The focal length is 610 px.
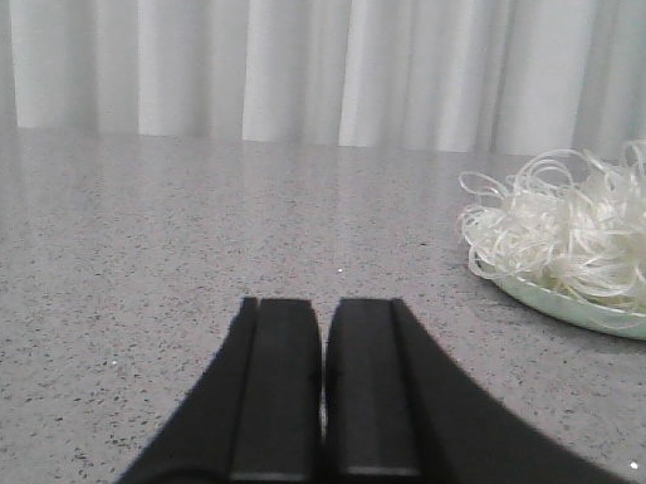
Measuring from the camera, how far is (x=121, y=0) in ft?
2.42

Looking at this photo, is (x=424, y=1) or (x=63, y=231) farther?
(x=424, y=1)

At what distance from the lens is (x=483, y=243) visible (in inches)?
15.81

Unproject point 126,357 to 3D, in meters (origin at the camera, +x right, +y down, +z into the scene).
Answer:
(-0.097, 0.057, 0.312)

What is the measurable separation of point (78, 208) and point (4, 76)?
38.6 centimetres

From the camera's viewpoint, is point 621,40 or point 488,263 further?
point 621,40

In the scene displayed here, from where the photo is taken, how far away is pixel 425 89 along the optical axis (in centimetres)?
78.8

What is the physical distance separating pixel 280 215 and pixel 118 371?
0.24m

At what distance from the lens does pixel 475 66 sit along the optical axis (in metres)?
0.77

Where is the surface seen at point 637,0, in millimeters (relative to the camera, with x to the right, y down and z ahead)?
(392, -301, 753)

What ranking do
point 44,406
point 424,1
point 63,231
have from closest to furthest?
point 44,406
point 63,231
point 424,1

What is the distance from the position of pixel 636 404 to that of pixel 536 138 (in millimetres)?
560

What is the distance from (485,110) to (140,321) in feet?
1.98

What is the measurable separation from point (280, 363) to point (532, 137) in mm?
776

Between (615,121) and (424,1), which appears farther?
(615,121)

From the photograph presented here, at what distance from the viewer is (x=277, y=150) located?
748 mm

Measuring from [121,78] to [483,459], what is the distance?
2.597 ft

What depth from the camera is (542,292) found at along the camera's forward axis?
1.179 feet

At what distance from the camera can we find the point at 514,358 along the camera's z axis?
33.0 centimetres

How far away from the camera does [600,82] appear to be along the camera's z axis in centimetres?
79.4

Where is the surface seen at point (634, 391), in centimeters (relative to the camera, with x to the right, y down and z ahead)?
(15.2, 7.3, 30.9)

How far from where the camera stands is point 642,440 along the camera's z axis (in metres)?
0.28

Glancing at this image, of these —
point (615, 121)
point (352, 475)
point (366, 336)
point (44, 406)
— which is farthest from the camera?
point (615, 121)
